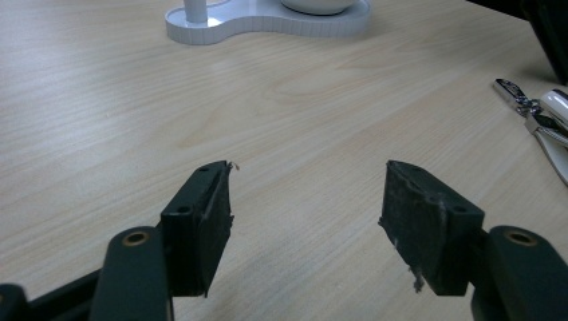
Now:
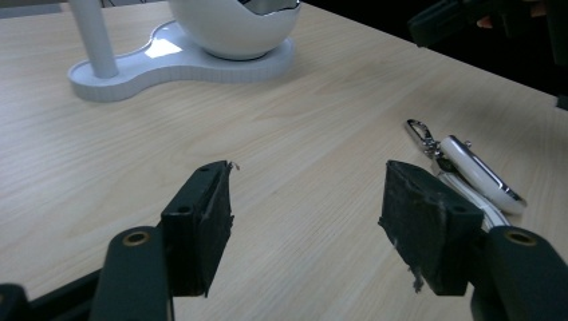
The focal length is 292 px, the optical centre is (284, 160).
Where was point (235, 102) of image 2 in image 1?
[315, 52]
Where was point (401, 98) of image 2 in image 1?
[486, 60]
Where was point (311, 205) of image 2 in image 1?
[401, 145]
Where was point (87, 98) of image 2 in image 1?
[181, 40]
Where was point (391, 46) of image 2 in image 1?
[472, 12]
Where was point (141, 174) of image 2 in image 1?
[236, 104]
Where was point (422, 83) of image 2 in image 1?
[509, 48]
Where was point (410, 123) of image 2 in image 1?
[500, 82]
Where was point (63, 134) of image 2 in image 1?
[164, 68]
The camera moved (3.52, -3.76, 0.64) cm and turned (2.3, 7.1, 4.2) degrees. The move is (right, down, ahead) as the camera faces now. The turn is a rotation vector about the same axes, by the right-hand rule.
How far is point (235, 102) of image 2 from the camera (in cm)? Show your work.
Same point in image 1: (315, 52)
Lens distortion: small
With the camera's turn undone = (315, 52) rotated by (-2.3, -7.1, -4.2) degrees = (271, 65)
Disparity in y = 65 - 102 = -37 px
Pixels from centre = 65 - 160 = -95 px
Depth = (focal length * move down - pixels from centre * move ahead) / disparity = (292 * (-3.76) - (-95) * 0.64) / (-37) = (-1097.92 - (-60.8)) / (-37) = -1037.12 / (-37) = 28.0 cm
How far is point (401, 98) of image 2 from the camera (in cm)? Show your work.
Same point in image 1: (486, 60)
Lens distortion: small
With the camera's turn undone = (486, 60) rotated by (-2.3, -7.1, -4.2) degrees = (428, 67)
Disparity in y = 67 - 98 = -31 px
Pixels from centre = 67 - 160 = -93 px
Depth = (focal length * move down - pixels from centre * move ahead) / disparity = (292 * (-3.76) - (-93) * 0.64) / (-31) = (-1097.92 - (-59.52)) / (-31) = -1038.4 / (-31) = 33.5 cm
